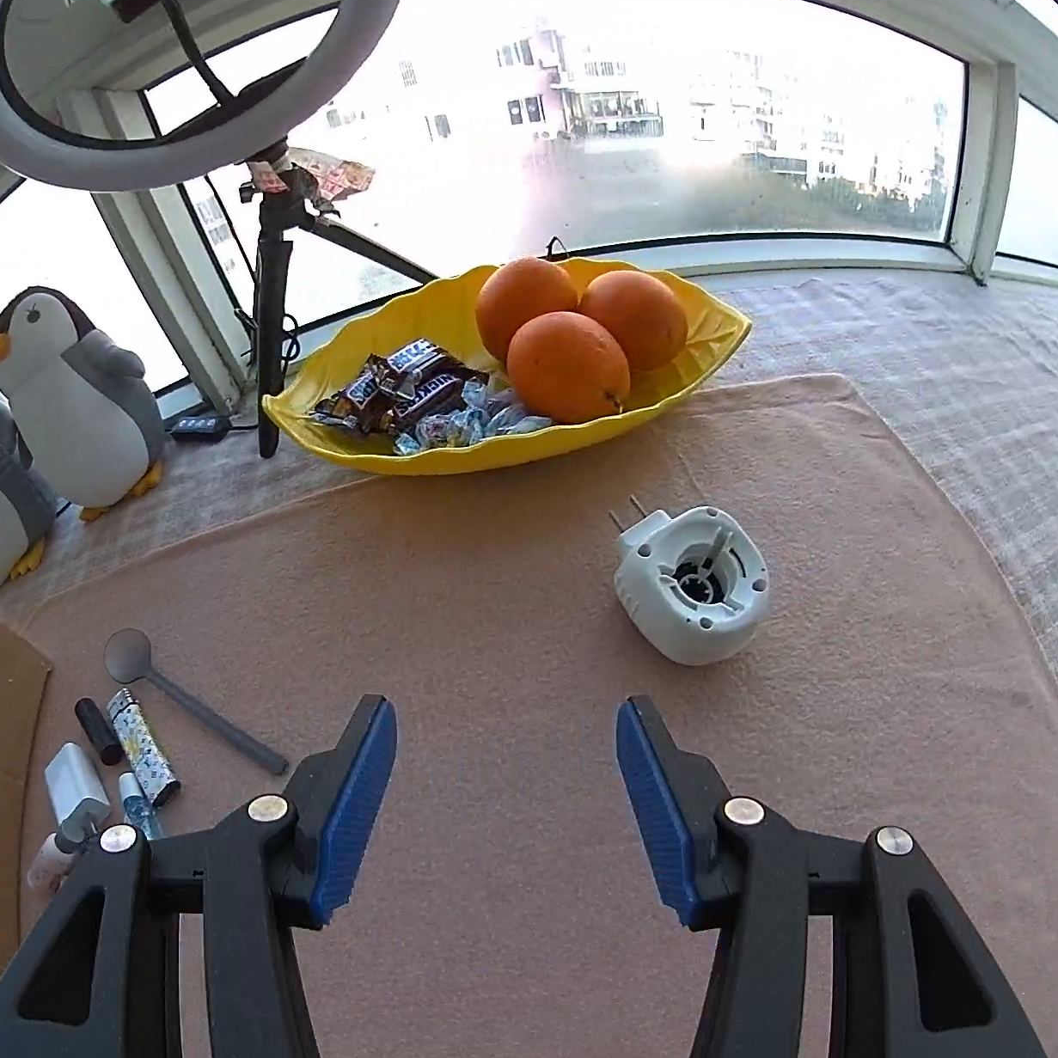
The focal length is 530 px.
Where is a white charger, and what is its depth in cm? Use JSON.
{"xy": [690, 572], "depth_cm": 20.5}
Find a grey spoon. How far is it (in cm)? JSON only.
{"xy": [126, 650], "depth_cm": 27.5}
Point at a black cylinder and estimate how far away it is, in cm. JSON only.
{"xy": [94, 719], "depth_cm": 24.0}
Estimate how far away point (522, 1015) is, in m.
0.148
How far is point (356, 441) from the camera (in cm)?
31.5
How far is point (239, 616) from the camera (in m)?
0.280
